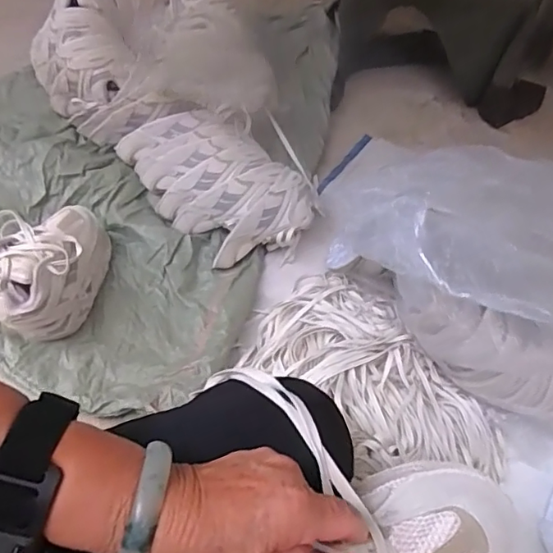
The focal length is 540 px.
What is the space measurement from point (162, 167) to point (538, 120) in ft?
2.904

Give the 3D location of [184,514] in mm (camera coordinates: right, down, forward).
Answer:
(-43, 110, 248)

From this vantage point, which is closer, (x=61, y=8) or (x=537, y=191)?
(x=537, y=191)

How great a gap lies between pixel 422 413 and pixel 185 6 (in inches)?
31.84

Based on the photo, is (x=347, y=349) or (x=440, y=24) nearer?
(x=347, y=349)

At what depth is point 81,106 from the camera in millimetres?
1001

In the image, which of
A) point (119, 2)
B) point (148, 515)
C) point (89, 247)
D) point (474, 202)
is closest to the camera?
point (148, 515)

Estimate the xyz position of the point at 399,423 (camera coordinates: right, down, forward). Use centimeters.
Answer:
(16.0, 19.2, 70.0)

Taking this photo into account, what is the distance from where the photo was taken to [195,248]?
921 millimetres

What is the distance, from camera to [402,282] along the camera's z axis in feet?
2.298

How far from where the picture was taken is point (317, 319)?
2.666ft

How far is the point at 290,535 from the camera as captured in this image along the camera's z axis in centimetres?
25.3

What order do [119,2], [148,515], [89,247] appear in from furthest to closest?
[119,2]
[89,247]
[148,515]

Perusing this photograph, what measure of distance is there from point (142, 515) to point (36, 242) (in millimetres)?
605

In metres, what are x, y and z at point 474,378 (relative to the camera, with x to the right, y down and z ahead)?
(0.277, 0.143, 0.752)

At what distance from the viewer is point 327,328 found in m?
0.797

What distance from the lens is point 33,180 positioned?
94.3 centimetres

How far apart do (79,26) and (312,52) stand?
46.0cm

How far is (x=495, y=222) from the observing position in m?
0.741

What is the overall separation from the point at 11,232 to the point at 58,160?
9.63 inches

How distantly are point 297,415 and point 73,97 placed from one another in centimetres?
89.1

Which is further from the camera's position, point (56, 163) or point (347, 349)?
point (56, 163)

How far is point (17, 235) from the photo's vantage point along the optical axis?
76.1 centimetres
